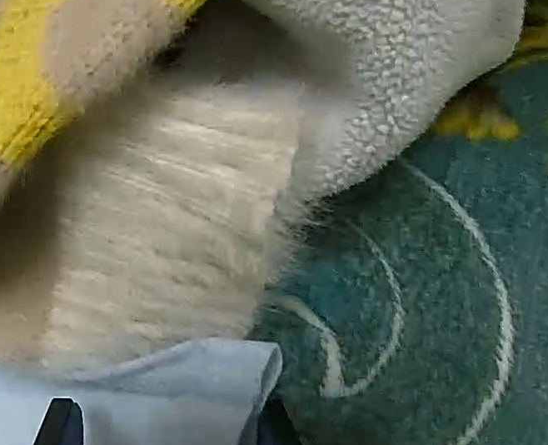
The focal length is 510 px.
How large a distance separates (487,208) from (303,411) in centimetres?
7.9

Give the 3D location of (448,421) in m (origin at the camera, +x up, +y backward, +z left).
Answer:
(-0.050, -0.123, -0.048)

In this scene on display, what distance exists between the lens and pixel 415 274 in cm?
14.0

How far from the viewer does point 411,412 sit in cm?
12.7

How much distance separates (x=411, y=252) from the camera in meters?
0.14

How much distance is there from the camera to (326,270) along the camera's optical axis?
0.486 ft

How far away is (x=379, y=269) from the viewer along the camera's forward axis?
144 millimetres

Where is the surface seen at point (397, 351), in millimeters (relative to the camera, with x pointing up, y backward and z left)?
(-34, -134, -35)

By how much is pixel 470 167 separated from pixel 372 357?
0.06 meters

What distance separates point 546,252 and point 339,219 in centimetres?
6.4

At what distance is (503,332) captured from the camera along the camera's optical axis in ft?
0.42

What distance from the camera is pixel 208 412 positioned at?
0.452ft

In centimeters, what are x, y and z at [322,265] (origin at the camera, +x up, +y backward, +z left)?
(-1.2, -14.9, -1.4)

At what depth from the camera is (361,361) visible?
0.446 ft

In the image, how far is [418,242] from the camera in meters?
0.14

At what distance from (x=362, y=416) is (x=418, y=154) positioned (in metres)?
0.08
